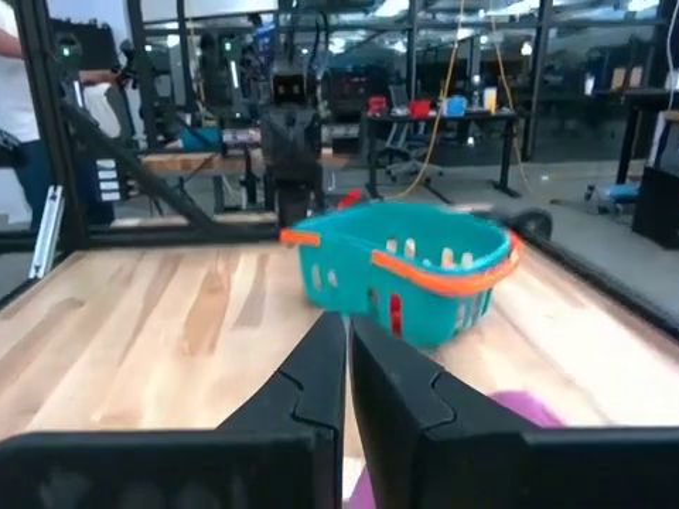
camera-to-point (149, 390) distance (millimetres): 388
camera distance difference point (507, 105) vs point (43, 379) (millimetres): 4354
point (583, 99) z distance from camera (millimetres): 4777
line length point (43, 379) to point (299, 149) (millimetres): 355
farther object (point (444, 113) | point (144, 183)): point (444, 113)
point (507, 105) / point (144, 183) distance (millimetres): 4741
